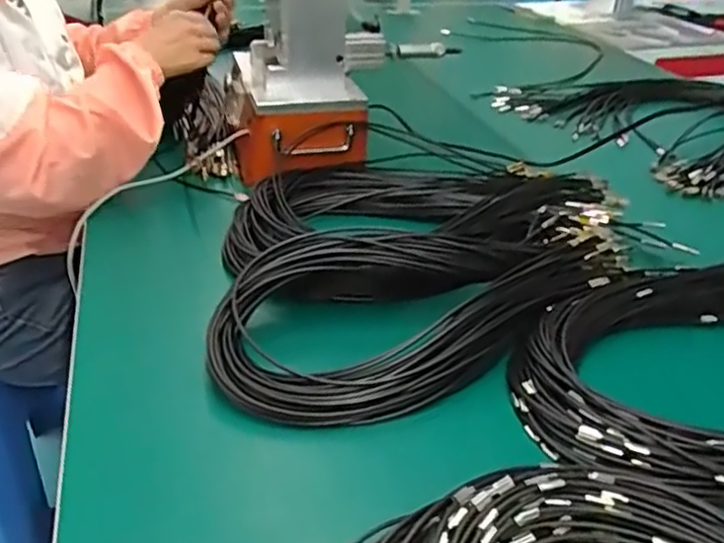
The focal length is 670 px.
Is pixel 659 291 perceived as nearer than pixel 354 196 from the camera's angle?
Yes

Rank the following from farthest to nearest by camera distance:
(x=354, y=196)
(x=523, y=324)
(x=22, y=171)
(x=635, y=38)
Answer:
(x=635, y=38)
(x=354, y=196)
(x=22, y=171)
(x=523, y=324)

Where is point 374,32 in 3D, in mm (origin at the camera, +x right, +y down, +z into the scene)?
(19, -355, 989)

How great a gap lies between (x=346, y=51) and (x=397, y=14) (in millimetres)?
1247

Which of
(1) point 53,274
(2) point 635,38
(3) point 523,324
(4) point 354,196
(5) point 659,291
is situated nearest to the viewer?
(3) point 523,324

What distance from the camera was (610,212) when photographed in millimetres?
825

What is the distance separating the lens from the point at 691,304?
2.239ft

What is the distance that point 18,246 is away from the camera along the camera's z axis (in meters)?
0.901

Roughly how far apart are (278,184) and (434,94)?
419mm

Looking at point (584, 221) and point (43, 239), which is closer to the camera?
point (584, 221)

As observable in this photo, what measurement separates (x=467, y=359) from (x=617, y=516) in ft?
0.626

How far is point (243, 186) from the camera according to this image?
3.171ft

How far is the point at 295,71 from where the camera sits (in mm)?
965

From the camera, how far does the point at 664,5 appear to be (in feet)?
7.301

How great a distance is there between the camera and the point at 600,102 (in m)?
1.278

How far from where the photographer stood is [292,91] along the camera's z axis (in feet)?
3.118

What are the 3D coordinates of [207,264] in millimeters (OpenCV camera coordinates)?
(-237, -11, 1031)

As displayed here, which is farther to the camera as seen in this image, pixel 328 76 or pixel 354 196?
pixel 328 76

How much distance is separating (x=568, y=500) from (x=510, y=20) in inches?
75.97

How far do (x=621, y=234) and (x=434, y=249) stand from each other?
10.62 inches

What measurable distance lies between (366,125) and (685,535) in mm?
670

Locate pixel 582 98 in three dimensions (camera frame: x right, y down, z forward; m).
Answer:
(0.418, -0.329, 1.267)

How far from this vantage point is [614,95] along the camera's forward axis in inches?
52.19
